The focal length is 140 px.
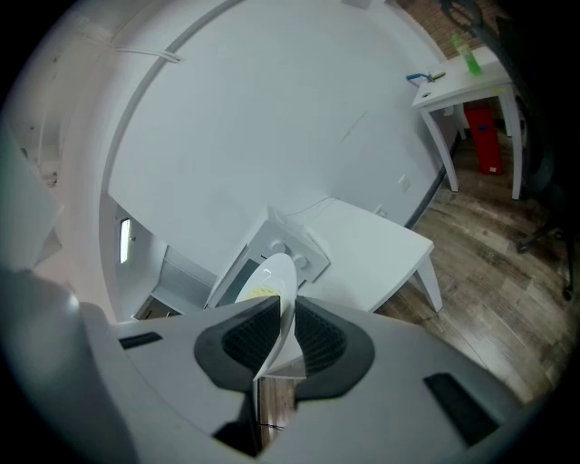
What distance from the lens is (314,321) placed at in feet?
0.261

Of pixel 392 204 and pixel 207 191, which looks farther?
pixel 392 204

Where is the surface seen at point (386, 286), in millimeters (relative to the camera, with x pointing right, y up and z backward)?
(220, -121, -260)

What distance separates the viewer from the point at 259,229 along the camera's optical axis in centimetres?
35.8

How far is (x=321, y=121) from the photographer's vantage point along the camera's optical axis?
2.018ft

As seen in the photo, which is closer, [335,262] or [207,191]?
[335,262]

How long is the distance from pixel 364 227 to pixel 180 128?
3.376 feet

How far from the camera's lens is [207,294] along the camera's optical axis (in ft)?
11.536

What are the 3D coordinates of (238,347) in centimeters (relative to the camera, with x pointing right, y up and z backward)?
(-2.8, -6.3, -6.1)

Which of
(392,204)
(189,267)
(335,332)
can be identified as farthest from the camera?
(189,267)

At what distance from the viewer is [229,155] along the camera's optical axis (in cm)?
63.8

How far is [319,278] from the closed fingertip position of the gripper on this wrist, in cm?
38.4

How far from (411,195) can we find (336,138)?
0.742 metres

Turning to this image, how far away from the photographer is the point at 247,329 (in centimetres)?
6.9

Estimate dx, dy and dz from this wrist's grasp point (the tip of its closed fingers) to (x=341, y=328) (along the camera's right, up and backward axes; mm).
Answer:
(34, 3, 46)

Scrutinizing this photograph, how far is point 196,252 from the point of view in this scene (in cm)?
82.8

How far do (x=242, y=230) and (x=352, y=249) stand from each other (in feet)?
2.050

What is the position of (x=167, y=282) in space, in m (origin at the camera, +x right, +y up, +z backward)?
(-3.684, -1.496, -3.228)

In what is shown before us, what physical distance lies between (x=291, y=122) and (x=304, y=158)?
204 millimetres

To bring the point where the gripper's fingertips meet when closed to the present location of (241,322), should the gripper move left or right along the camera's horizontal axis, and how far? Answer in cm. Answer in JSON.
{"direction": "left", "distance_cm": 1.9}

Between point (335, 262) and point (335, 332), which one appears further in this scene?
point (335, 262)

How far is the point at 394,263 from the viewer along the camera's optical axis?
0.892ft

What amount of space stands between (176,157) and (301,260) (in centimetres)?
87.2

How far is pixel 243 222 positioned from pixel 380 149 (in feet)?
3.159

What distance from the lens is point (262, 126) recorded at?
23.66 inches

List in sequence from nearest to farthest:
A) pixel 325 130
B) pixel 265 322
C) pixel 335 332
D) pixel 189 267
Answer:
pixel 335 332 < pixel 265 322 < pixel 325 130 < pixel 189 267

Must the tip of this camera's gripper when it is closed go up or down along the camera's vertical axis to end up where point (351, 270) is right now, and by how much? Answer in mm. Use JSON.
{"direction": "down", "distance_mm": 55}
